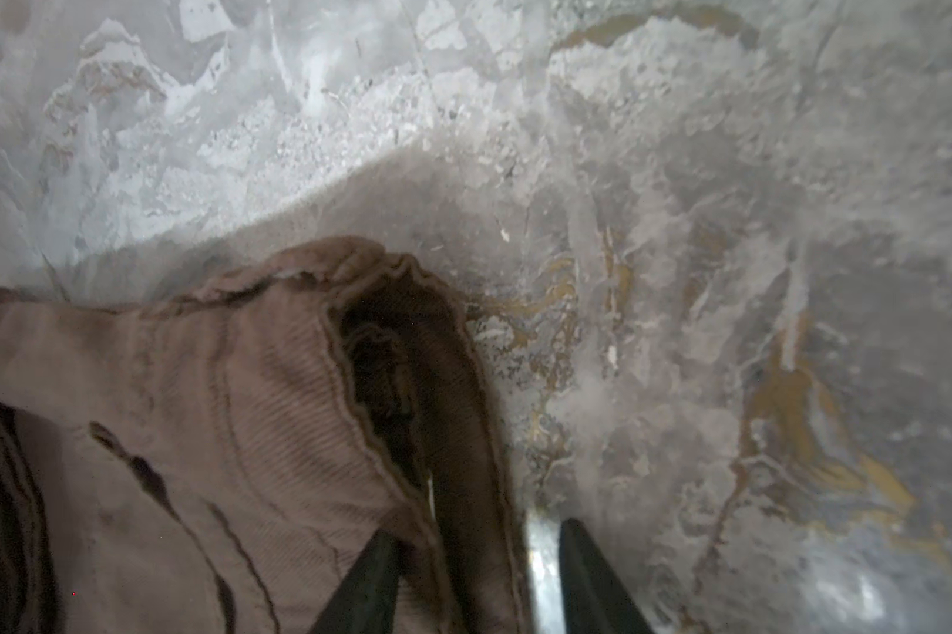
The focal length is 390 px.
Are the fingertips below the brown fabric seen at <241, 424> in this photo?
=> Yes.
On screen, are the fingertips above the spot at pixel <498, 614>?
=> Yes.
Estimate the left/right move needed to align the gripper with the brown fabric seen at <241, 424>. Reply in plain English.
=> It comes to 2.1 in to the left.
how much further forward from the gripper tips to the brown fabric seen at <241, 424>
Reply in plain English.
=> About 0.4 in along the axis.
